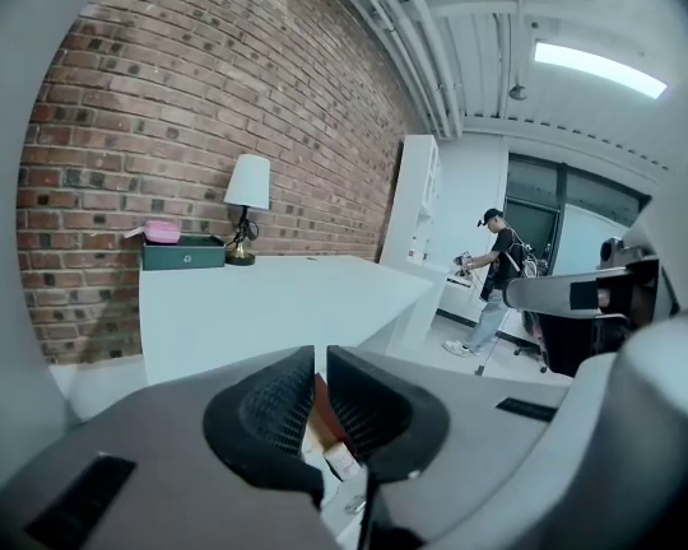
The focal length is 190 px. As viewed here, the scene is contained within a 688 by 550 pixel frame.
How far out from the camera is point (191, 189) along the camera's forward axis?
0.510 m

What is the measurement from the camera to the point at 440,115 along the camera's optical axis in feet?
6.117

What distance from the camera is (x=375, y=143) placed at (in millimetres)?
1347

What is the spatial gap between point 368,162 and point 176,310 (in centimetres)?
152.2

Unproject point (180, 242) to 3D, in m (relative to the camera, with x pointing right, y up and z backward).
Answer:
(-0.504, 0.090, -0.466)

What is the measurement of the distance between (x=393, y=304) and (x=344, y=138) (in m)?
1.053

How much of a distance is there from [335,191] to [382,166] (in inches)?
28.36

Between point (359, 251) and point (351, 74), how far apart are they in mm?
1363

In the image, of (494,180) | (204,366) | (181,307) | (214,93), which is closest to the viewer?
(204,366)

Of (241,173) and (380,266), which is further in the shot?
(380,266)

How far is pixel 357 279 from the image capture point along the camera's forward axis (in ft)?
2.867

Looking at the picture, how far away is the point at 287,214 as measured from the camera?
912mm

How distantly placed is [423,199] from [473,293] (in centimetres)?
195.3

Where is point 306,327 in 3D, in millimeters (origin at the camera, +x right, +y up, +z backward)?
(-79, -116, -407)

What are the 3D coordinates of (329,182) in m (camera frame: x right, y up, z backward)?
(-0.082, 0.560, -1.080)

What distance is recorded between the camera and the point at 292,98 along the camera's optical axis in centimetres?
66.5

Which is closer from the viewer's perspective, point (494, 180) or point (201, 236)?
point (201, 236)

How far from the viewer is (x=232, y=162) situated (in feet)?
1.938

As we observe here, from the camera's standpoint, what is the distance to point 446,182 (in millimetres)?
2585

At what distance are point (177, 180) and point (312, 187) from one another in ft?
2.220

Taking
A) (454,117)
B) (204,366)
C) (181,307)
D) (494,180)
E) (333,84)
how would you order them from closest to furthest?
(204,366) → (181,307) → (333,84) → (454,117) → (494,180)

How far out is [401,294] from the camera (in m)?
0.810

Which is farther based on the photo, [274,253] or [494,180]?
[494,180]
